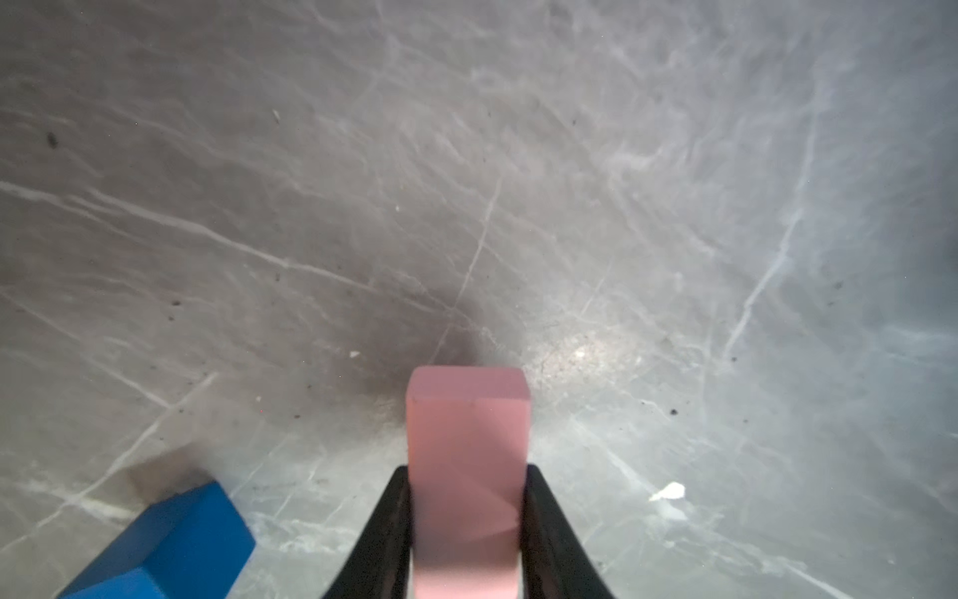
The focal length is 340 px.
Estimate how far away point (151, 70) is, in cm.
9.2
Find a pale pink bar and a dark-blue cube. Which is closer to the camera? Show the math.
Pale pink bar: pixel (467, 406), depth ≈ 7.8 cm
Dark-blue cube: pixel (181, 552), depth ≈ 10.2 cm
Comparison: 7.8 < 10.2
Closer: pale pink bar
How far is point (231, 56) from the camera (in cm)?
9.2
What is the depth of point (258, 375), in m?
0.112
